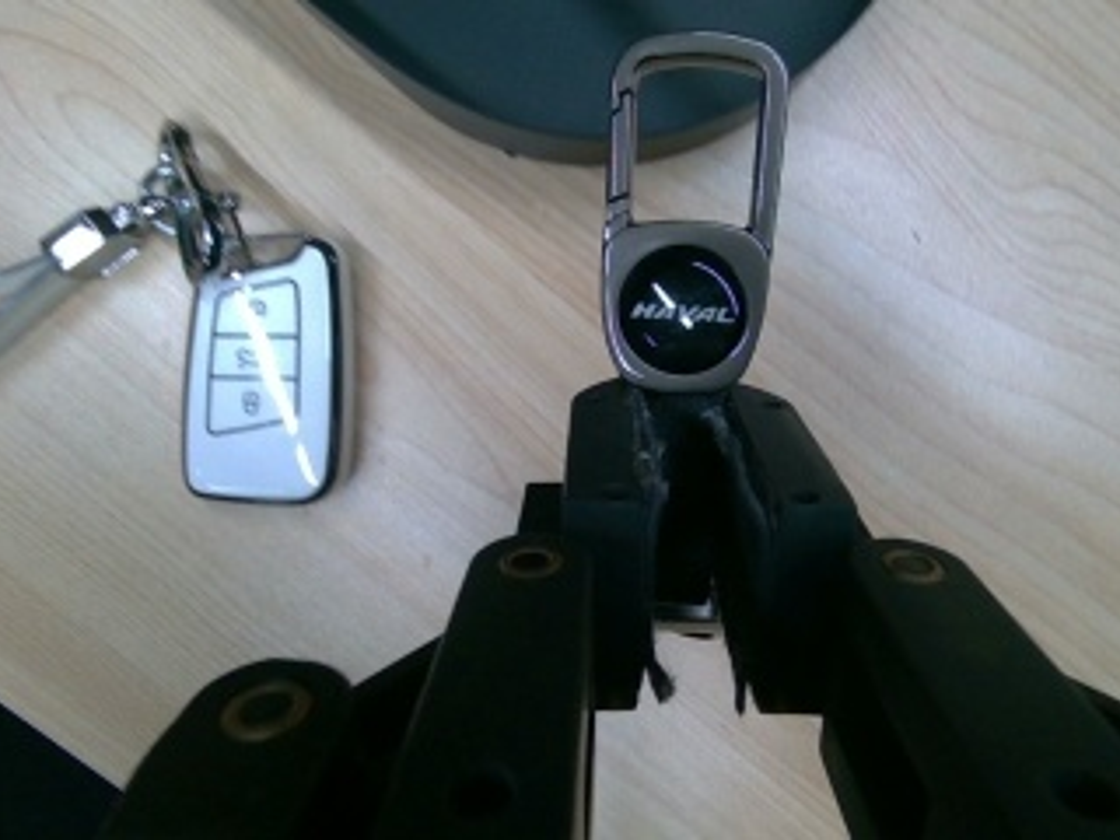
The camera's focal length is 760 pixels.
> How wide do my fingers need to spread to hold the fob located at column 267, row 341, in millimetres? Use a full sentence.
Side to side, the width of the fob located at column 267, row 341 is about 39 millimetres.
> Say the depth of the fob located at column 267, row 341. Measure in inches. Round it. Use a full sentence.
Measured from the camera, the fob located at column 267, row 341 is 7 inches away.
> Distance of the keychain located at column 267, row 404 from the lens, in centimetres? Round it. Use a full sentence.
Relative to the camera, the keychain located at column 267, row 404 sits at a depth of 18 centimetres.
